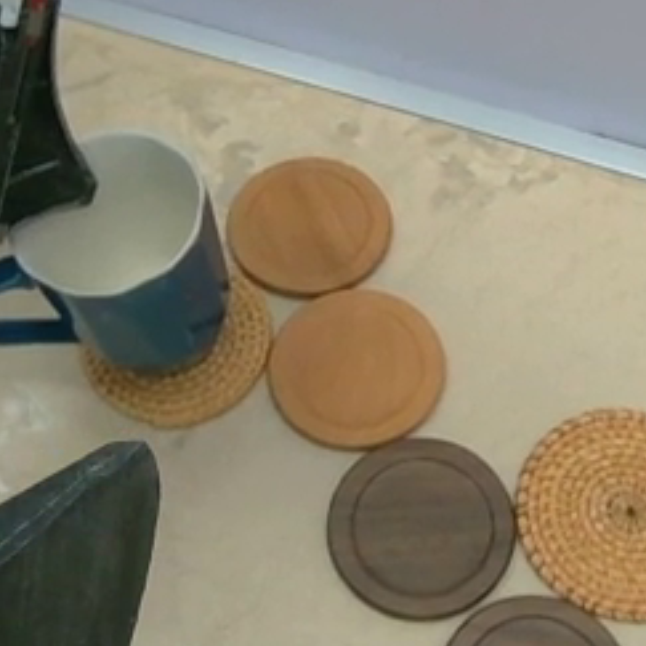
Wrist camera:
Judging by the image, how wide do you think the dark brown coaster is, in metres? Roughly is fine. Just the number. 0.09
